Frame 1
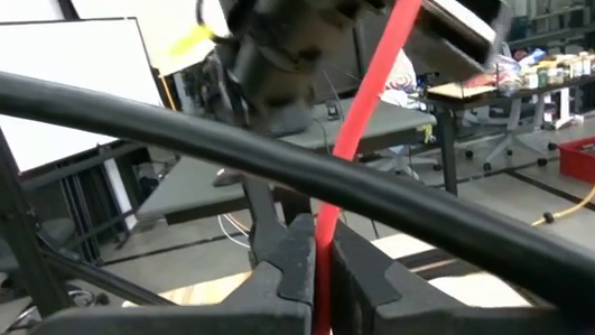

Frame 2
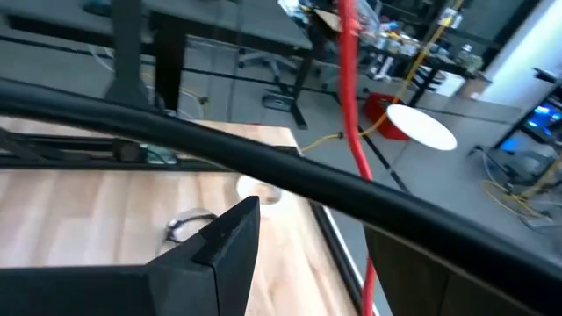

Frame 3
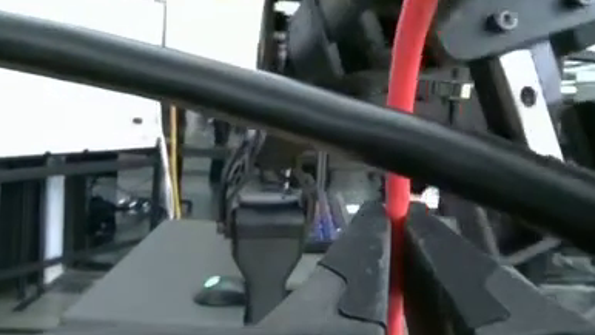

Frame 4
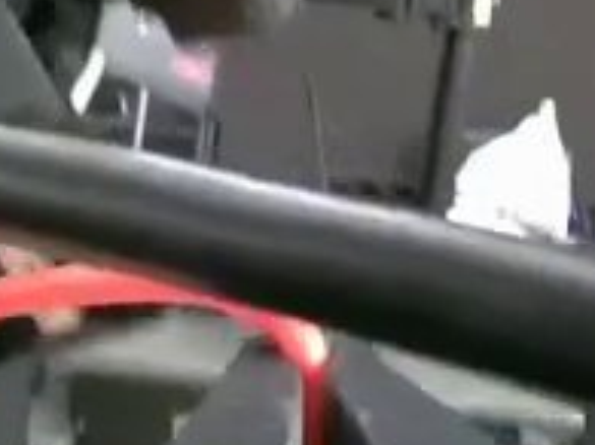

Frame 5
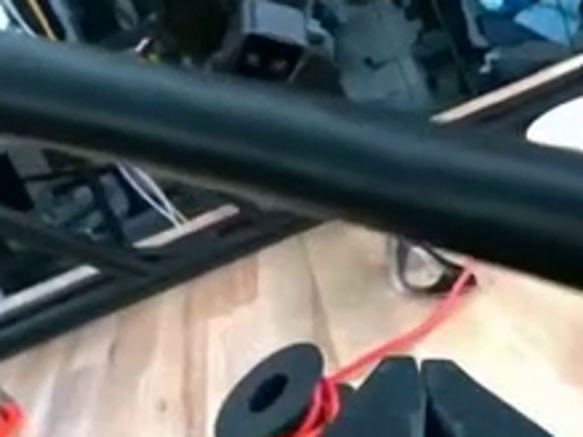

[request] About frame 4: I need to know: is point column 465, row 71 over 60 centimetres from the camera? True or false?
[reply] true
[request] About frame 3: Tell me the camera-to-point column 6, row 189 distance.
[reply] Its depth is about 269.4 centimetres.
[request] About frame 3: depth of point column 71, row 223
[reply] Roughly 314.0 centimetres.
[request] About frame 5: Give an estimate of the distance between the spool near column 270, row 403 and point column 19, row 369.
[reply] Around 36.9 centimetres, point to point.
